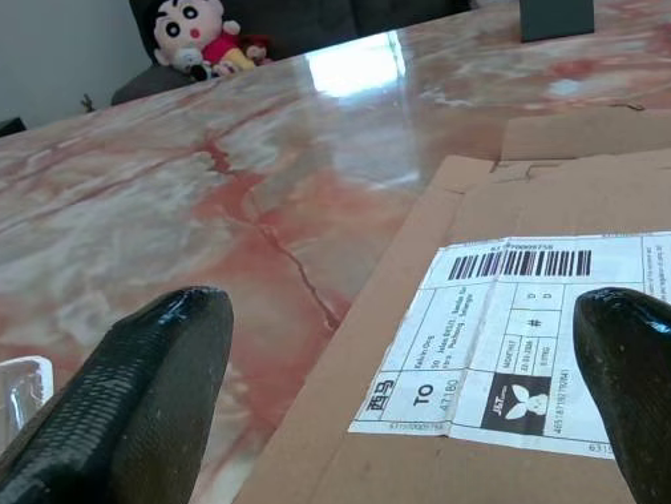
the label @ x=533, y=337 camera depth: 17.1 centimeters
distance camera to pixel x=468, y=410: 15.3 centimeters
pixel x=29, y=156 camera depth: 59.8 centimeters
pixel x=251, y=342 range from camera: 21.6 centimeters
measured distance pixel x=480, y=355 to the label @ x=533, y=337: 1.9 centimeters
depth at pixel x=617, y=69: 39.1 centimeters
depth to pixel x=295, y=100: 53.1 centimeters
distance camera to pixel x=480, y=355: 17.0 centimeters
